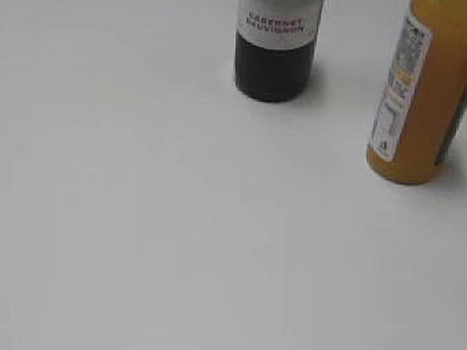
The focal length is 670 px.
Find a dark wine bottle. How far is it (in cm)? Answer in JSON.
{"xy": [288, 8], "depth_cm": 47.5}
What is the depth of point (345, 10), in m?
0.62
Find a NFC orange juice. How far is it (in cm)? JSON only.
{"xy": [436, 64], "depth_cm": 40.3}
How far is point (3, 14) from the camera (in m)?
0.63
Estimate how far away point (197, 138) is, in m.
0.51
